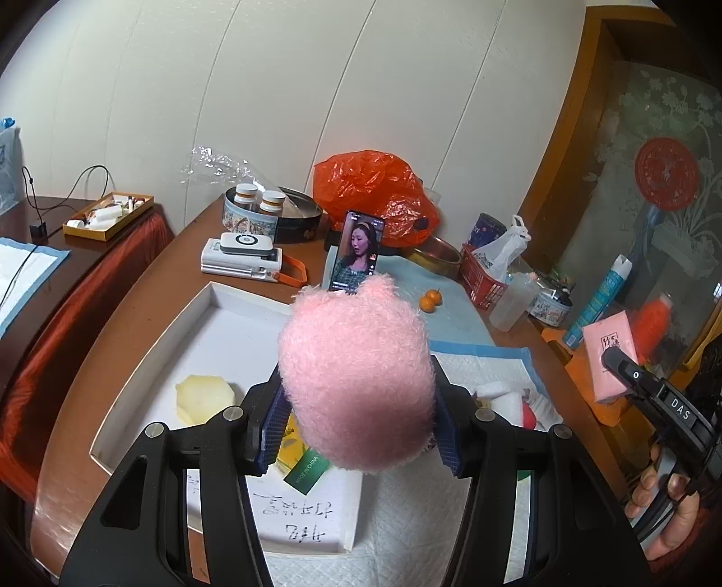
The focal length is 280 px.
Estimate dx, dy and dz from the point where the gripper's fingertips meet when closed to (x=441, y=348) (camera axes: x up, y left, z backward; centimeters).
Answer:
(-6.4, -15.6, -36.3)

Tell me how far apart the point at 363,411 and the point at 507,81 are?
3.497 ft

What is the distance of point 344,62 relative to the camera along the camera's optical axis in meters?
0.59

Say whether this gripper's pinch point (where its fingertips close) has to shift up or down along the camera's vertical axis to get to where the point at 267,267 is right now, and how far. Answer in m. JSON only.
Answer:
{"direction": "up", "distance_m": 0.084}

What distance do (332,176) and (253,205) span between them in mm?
203

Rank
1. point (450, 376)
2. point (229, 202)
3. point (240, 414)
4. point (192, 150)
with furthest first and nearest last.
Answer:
point (192, 150) → point (229, 202) → point (450, 376) → point (240, 414)

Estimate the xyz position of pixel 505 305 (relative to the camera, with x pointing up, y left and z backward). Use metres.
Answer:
(-0.024, -0.351, -0.595)

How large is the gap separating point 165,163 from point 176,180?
74mm

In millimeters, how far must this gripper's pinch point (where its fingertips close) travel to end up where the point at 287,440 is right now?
168

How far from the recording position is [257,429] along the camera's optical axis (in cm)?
7.0

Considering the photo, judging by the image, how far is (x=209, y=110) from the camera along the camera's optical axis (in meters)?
0.60

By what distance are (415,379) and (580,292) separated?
149.2 centimetres

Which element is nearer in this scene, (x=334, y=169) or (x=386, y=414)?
(x=386, y=414)

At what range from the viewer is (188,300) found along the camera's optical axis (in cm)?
37.8

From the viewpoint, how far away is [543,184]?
80.1 centimetres

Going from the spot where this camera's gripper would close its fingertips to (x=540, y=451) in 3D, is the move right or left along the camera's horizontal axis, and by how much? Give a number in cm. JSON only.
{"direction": "right", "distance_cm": 5.4}

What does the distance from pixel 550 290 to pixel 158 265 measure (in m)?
1.04

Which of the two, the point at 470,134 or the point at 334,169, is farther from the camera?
the point at 470,134

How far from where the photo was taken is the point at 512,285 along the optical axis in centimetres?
57.3

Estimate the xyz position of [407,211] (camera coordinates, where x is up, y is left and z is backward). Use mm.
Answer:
(196, -119, -632)

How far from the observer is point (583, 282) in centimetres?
107.3

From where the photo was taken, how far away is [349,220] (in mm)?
468

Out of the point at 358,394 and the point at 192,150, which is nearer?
the point at 358,394

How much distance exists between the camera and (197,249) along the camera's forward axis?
0.49 m

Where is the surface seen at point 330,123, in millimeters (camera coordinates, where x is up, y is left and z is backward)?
(498, 78, -698)

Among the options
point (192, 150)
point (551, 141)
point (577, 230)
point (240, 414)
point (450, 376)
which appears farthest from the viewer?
point (577, 230)

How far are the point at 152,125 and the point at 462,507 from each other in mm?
1162
